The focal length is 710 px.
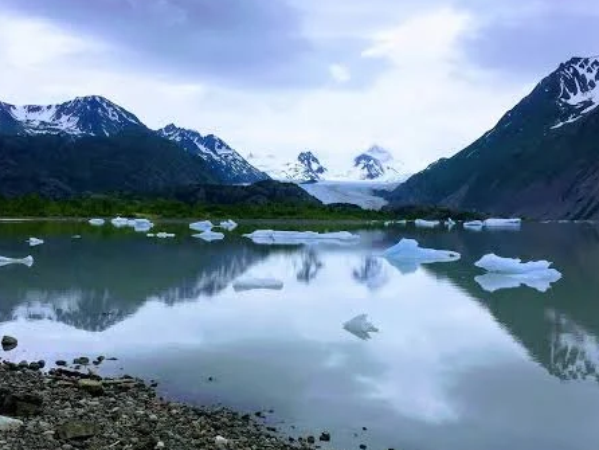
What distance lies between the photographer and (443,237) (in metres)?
77.2

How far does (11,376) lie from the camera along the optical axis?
11882mm

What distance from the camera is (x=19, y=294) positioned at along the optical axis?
76.0ft

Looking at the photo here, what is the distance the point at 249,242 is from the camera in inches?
2291

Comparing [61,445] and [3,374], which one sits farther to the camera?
[3,374]

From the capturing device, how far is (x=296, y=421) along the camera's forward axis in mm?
10661

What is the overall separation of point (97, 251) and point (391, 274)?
1856 centimetres

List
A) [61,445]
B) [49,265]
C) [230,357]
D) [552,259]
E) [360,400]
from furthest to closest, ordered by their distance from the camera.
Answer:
[552,259] > [49,265] > [230,357] > [360,400] > [61,445]

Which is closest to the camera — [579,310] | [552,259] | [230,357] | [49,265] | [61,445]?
[61,445]

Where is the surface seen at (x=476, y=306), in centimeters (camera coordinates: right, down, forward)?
(587, 273, 2385)

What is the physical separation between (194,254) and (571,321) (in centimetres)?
2626

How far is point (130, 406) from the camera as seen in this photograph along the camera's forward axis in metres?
10.4

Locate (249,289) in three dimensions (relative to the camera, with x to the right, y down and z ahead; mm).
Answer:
(-1915, 2454, 26980)

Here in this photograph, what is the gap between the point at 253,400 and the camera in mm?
11579

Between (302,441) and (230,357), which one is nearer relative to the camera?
(302,441)

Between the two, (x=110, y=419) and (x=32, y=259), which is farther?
(x=32, y=259)

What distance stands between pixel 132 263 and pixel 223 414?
2640cm

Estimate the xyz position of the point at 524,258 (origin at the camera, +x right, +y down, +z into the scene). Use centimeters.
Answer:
(1447, 219, 4644)

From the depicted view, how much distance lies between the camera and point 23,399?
31.4 feet

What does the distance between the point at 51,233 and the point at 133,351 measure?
168ft

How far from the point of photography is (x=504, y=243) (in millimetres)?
63795

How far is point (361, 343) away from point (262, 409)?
6.05 meters

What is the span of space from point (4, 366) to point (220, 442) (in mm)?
5740
